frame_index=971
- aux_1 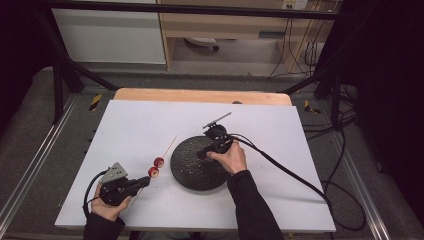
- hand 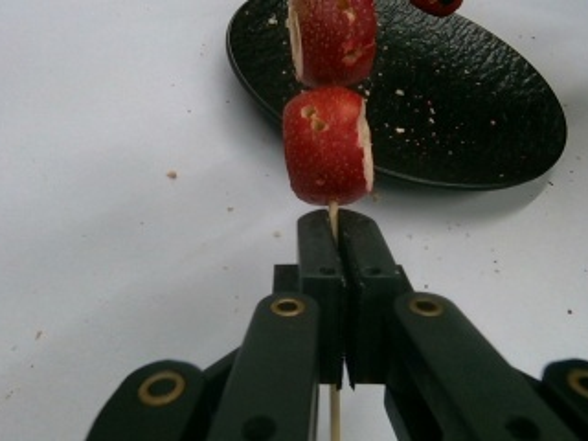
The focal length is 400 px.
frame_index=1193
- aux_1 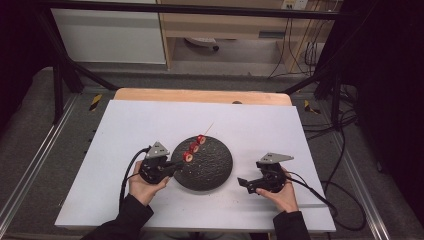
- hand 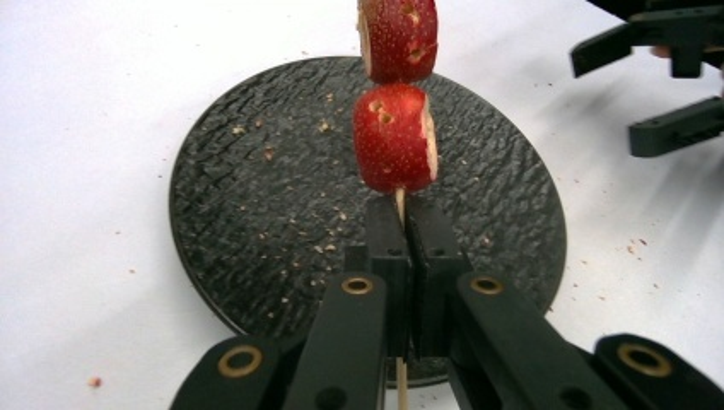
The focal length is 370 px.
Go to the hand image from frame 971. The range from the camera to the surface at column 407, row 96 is 245 mm.
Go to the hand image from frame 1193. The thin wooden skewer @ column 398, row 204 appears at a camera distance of 97 mm.
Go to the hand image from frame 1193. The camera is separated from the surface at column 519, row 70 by 321 mm.
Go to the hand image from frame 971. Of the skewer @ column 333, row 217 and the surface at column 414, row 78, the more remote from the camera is the surface at column 414, row 78.
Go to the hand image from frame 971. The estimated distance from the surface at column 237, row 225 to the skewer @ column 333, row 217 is 82 mm.
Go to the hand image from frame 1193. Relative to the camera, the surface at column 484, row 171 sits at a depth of 227 mm.
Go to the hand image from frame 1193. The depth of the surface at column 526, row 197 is 214 mm.
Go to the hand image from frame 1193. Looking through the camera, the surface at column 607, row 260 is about 220 mm away.
